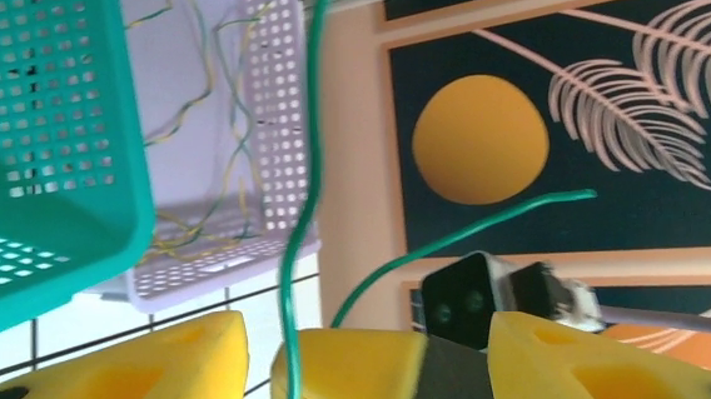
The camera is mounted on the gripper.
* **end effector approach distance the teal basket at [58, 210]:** 18.8 centimetres
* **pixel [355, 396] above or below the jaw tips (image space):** below
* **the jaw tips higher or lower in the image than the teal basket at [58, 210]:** lower
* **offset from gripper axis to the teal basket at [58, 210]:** 19.1 centimetres to the left and 9.5 centimetres down
